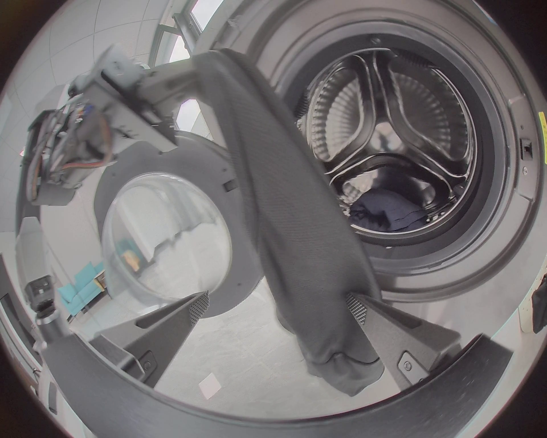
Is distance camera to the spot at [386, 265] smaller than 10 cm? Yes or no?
no

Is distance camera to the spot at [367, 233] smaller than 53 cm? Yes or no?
yes

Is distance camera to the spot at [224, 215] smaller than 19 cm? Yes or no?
no

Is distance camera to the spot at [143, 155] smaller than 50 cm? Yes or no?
yes

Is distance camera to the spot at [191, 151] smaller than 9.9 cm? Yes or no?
no

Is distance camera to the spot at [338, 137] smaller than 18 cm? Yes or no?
no

